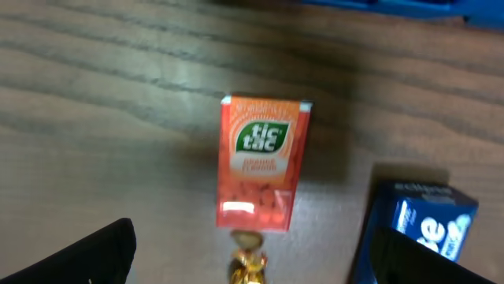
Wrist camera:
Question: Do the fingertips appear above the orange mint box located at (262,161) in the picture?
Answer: nope

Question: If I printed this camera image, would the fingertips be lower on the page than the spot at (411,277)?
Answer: nope

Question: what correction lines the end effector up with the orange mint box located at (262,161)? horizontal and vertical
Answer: right: 0.5 cm, then up: 1.5 cm

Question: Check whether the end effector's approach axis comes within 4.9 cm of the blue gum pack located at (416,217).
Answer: nope

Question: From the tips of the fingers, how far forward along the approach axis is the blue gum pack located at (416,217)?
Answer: 2.2 cm

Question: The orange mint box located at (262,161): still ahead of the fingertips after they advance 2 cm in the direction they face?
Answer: yep

